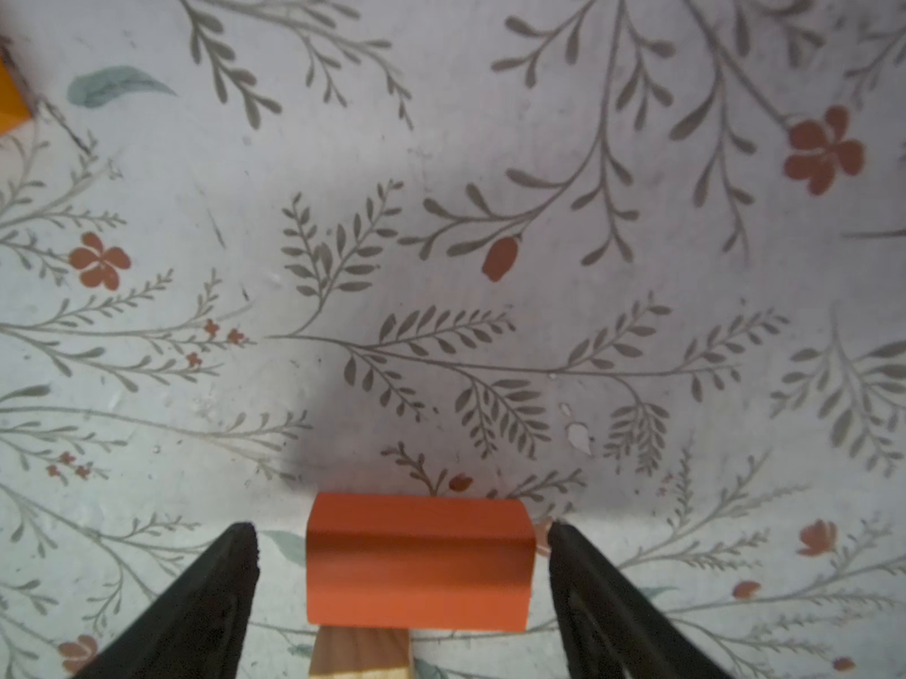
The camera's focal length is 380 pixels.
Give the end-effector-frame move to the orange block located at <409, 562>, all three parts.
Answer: right 0.2cm; down 0.7cm; forward 0.1cm
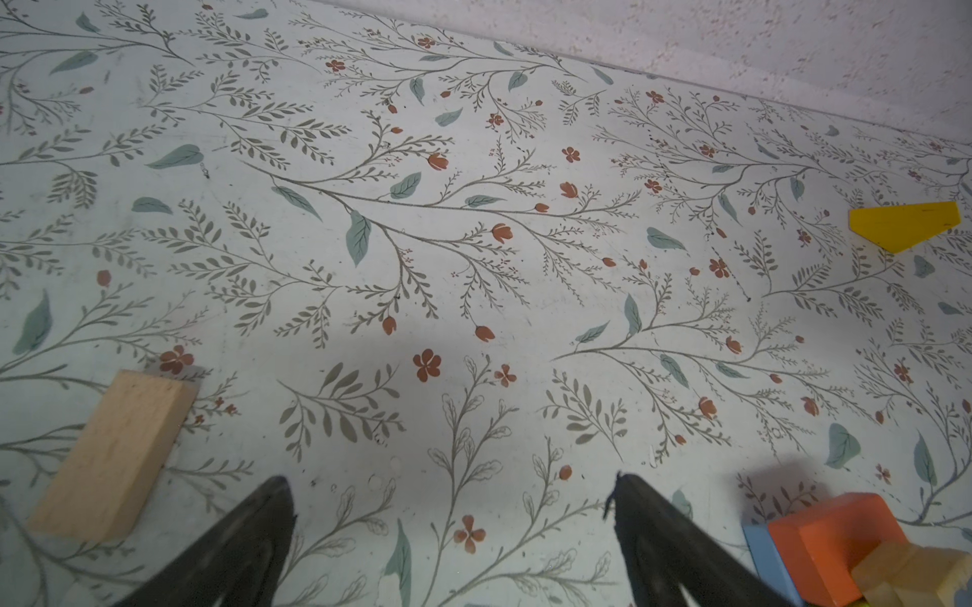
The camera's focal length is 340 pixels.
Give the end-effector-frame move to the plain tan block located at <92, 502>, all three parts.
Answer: left 14.2cm; down 3.9cm; forward 2.6cm
